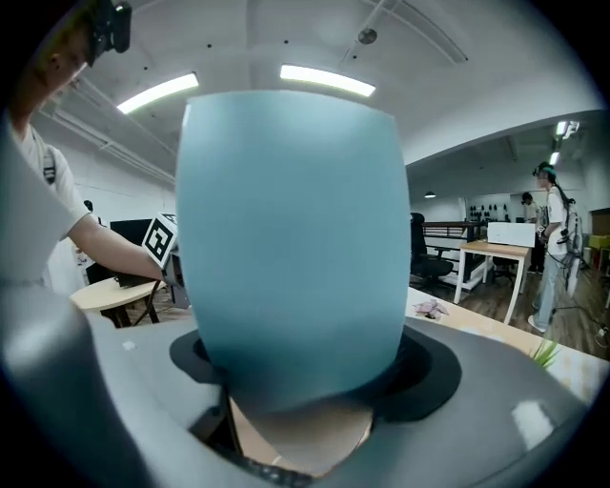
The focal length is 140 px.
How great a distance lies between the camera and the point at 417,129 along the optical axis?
176.1 centimetres

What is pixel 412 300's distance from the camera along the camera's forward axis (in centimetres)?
45.1

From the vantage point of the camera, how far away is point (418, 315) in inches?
11.69

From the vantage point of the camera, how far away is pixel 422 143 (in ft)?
5.831

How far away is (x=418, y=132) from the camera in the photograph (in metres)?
1.769

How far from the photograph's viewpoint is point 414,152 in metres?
1.997

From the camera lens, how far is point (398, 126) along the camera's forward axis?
6.893ft

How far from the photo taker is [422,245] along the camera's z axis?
5.788 ft

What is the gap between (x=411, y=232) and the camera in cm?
172.8
